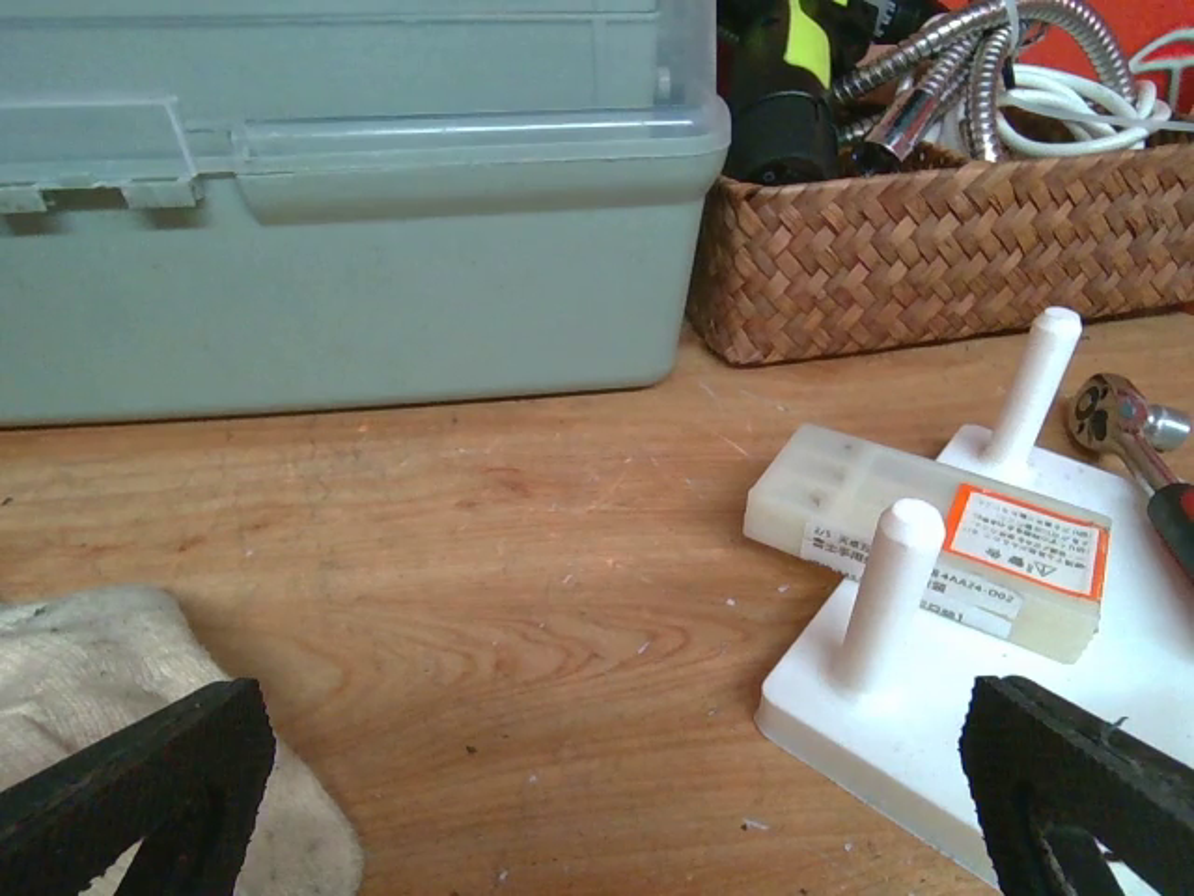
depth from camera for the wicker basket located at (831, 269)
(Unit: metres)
0.314m.
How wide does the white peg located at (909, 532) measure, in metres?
0.014m.
